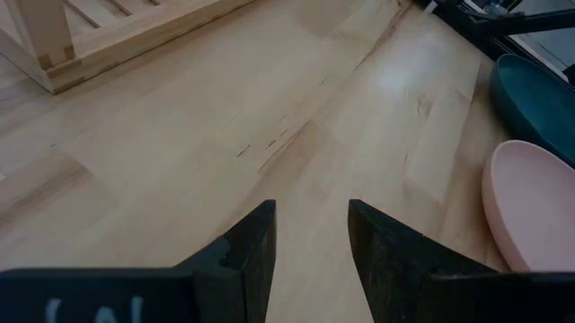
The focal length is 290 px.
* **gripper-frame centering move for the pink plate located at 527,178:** Right 25.5 centimetres and down 6.8 centimetres
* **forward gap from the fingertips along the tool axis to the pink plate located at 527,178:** 20.1 centimetres
